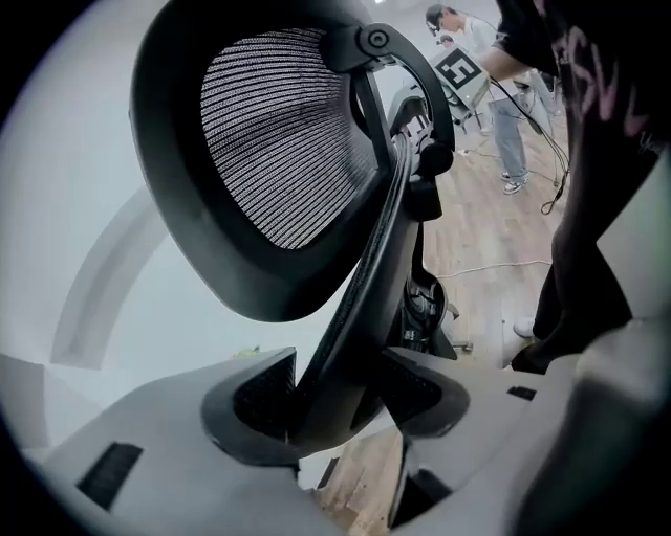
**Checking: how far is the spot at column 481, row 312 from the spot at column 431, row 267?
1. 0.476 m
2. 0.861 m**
1

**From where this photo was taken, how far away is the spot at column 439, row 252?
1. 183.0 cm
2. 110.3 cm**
2

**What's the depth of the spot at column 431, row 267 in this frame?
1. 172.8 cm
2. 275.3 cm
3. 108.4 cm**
3

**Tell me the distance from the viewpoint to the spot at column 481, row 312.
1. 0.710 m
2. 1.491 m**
1

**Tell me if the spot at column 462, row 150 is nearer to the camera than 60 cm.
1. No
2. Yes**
1

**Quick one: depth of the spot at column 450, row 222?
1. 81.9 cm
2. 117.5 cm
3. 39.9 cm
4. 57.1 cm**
2

